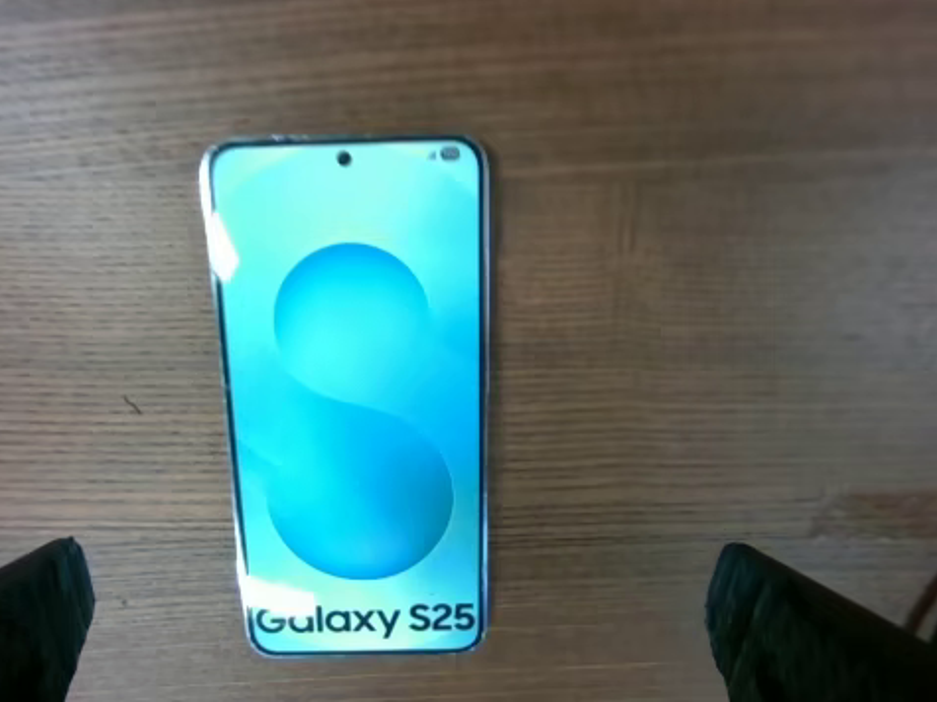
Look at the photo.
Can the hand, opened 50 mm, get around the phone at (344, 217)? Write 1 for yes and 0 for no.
0

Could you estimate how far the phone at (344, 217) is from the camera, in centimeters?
15.9 cm

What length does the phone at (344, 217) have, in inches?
5.6 in

